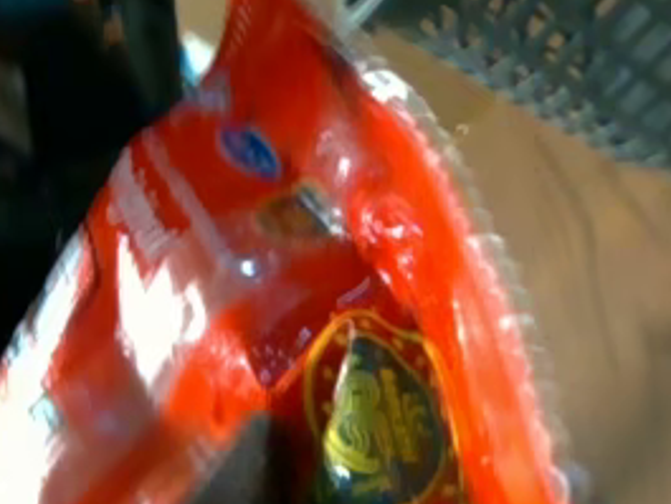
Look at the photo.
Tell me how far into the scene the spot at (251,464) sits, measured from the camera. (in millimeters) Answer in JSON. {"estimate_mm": 83}
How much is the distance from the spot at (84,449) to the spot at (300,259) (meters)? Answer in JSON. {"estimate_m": 0.037}
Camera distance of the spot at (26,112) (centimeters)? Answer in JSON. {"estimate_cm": 13.6}
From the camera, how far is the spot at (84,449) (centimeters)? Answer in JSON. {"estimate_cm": 10.7}
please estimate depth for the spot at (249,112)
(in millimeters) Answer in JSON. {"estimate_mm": 115}
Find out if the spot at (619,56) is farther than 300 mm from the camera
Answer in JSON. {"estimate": true}
